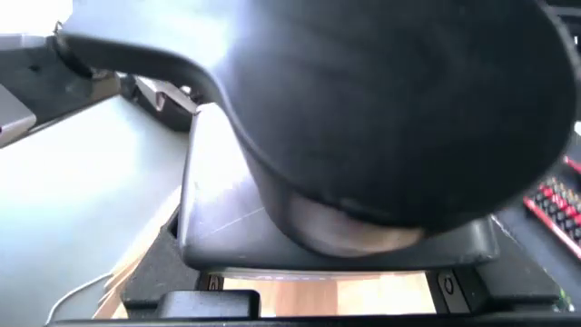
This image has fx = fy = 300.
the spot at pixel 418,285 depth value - 58.6 cm
